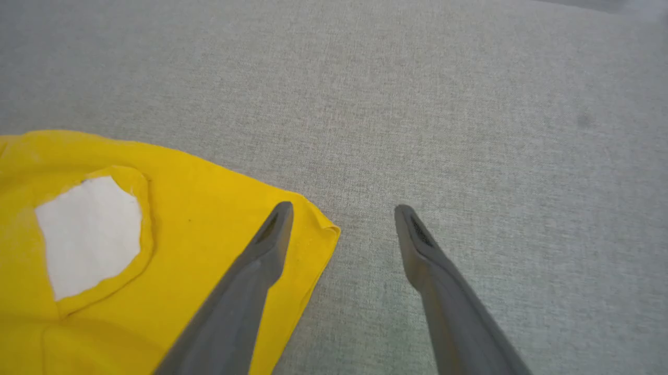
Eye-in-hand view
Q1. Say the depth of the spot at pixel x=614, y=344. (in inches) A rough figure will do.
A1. Estimated at 4 inches.

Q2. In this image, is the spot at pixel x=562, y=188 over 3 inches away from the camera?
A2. Yes

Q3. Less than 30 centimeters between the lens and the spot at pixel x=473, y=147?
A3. Yes

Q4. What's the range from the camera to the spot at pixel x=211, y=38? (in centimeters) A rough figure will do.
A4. The depth is 19 centimeters.

